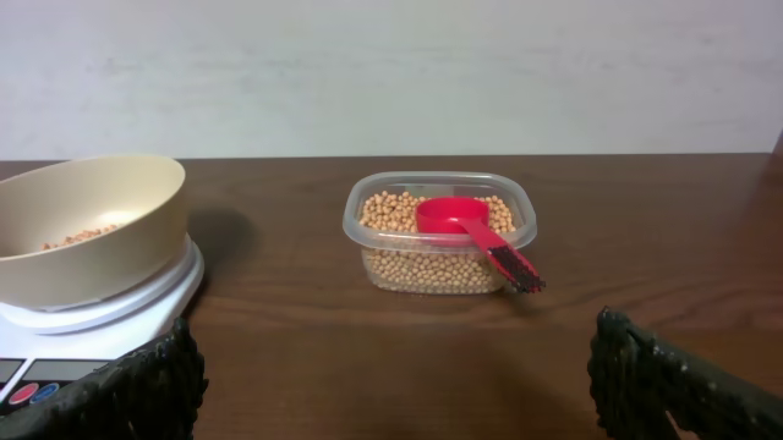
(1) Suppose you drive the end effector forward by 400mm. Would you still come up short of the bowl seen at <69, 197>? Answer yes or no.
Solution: No.
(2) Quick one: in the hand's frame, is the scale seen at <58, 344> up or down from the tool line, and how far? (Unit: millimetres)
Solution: The up/down offset of the scale seen at <58, 344> from the tool axis, in the gripper frame, is 131mm down.
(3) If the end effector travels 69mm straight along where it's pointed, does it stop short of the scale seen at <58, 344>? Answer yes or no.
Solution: Yes.
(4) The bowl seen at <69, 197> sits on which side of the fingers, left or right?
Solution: Relative to my fingers, the bowl seen at <69, 197> is on my left.
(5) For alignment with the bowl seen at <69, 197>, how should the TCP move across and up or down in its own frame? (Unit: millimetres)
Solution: To center the bowl seen at <69, 197> on the tool axis, the gripper moves 297mm left and 63mm down.
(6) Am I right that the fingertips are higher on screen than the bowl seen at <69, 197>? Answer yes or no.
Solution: No.
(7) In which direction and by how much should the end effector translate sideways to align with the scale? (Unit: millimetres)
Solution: Taken left-right from the claw, the scale is located 241mm left.
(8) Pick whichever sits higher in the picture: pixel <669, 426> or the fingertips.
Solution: The fingertips are higher in the picture.
